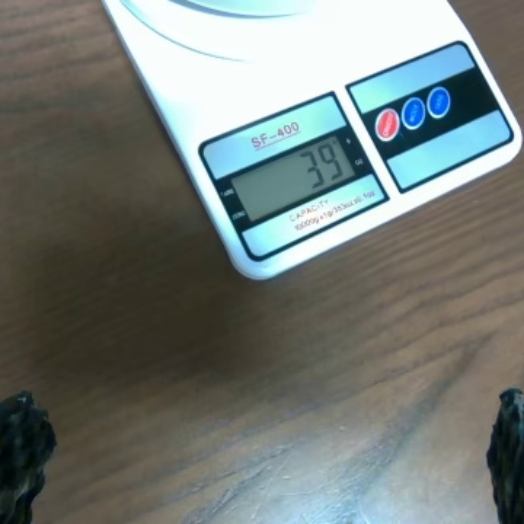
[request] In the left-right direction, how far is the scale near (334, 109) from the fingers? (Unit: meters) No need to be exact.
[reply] Right: 0.03 meters
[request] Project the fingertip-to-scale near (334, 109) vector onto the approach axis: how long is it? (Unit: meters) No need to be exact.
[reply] Approx. 0.15 meters
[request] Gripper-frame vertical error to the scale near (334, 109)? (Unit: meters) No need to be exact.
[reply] Up: 0.04 meters
